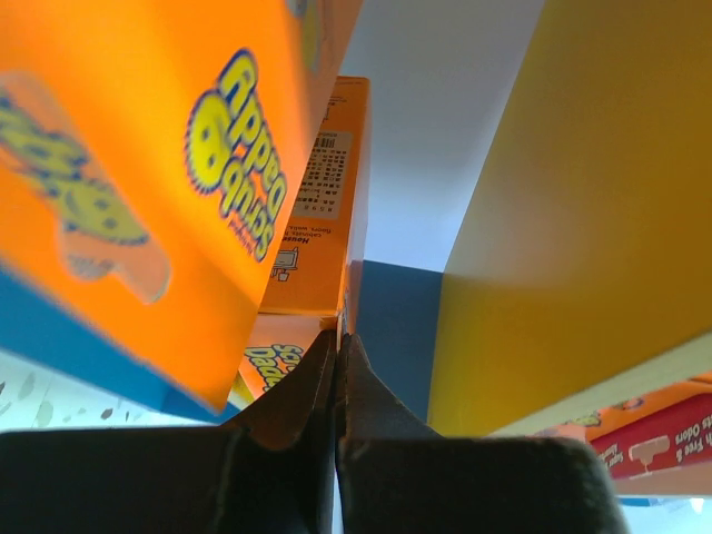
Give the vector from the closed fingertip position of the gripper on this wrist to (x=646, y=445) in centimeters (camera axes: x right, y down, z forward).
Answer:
(11.7, 4.3, 1.7)

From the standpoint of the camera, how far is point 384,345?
0.45 m

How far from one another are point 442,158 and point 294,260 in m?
0.26

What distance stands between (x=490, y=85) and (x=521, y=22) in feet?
0.15

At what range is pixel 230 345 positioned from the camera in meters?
0.08

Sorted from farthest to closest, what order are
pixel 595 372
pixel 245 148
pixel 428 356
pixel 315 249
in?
pixel 428 356
pixel 315 249
pixel 595 372
pixel 245 148

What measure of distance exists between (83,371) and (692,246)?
348 mm

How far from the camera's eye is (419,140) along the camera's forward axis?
0.34 m

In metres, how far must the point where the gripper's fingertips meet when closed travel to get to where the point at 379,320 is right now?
0.31

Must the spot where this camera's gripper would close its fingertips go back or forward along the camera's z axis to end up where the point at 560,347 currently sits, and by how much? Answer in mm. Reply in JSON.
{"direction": "back", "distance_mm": 20}

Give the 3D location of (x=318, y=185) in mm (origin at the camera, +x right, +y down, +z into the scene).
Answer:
(-15, -29, 149)

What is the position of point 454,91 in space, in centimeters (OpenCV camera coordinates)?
(6.4, -12.6, 30.5)

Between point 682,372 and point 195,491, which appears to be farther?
point 682,372

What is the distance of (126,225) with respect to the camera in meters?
0.04

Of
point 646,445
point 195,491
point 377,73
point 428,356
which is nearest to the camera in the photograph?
point 195,491

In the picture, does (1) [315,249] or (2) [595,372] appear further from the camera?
(1) [315,249]

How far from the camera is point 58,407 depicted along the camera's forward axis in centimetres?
29.1

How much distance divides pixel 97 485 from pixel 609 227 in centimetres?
11.9

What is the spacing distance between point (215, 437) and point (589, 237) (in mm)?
120

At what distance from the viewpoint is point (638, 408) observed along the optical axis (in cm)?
16.3

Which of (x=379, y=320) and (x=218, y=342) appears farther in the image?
(x=379, y=320)

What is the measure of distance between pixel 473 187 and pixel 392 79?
0.383ft

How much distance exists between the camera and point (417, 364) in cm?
43.5

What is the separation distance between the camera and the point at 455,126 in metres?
0.33

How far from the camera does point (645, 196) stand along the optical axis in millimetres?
97

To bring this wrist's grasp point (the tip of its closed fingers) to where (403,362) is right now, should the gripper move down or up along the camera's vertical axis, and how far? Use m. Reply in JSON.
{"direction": "down", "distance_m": 0.068}

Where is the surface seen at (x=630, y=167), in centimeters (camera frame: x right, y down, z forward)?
(6.6, -2.6, 10.6)
